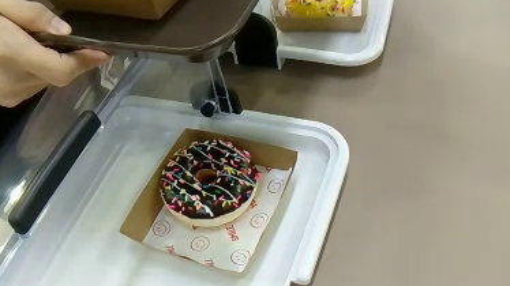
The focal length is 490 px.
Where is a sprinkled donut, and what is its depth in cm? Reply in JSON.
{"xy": [209, 179], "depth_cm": 46.8}
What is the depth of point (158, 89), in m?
0.618
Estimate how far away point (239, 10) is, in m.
0.346
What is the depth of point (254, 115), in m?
0.524
